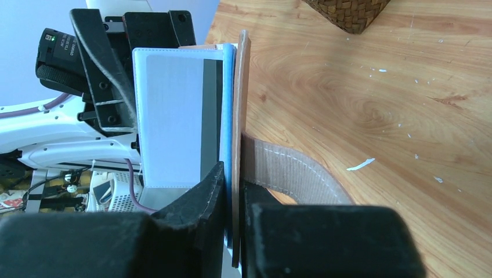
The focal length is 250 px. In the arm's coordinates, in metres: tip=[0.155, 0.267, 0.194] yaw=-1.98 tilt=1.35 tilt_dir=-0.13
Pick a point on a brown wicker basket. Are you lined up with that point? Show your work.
Brown wicker basket: pixel (351, 14)
Going straight down, the gripper lands at: (377, 190)
Gap right in the image ≈ 0.024 m (as if seen from straight overhead; perspective puts the point's pixel left of the landing spot)
Gap up in the image ≈ 0.188 m
Image right, in the arm's axes = (cos(yaw), sin(yaw)) = (cos(-1.98), sin(-1.98)) = (-0.398, -0.917)
Image up, in the arm's axes = (-sin(yaw), cos(yaw)) = (0.917, -0.398)
Move = gap right × image right + gap up × image up = 0.024 × (-0.398, -0.917) + 0.188 × (0.917, -0.398) = (0.163, -0.097) m
Target = tip + move = (0.155, 0.267) + (0.163, -0.097) = (0.318, 0.170) m
Length of the move = √(0.163² + (-0.097)²) = 0.190 m
Lined up (within 0.02 m)? 0.190 ≥ 0.02, so no
